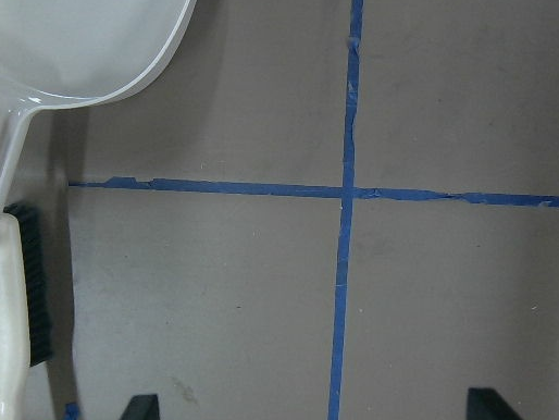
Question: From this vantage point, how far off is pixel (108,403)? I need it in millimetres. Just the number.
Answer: 461

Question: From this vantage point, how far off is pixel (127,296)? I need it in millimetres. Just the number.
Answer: 452

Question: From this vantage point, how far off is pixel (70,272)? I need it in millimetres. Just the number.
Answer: 449

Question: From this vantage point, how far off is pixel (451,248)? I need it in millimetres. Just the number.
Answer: 453

